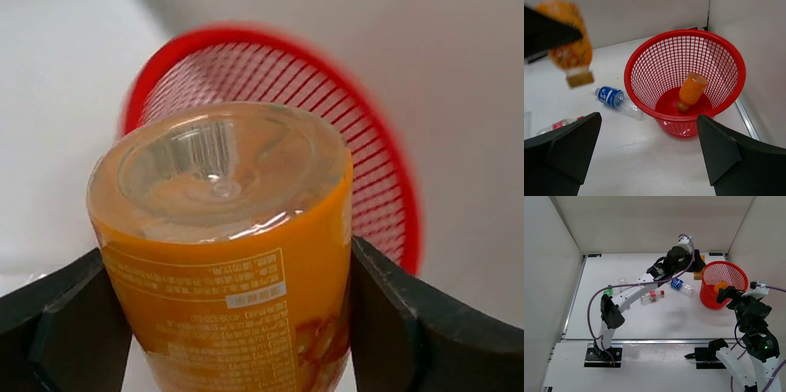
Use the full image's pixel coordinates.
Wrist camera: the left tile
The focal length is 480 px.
point (99, 62)–the stubby orange bottle located at (226, 260) distance: 514 mm
the stubby orange bottle located at (226, 260) depth estimate: 85 mm
point (210, 251) depth (from camera): 84 mm
point (27, 151) or point (99, 62) farther away: point (99, 62)
point (27, 151) → point (210, 251) length: 438 mm
estimated depth of point (75, 149): 486 mm
point (205, 252) depth value: 84 mm
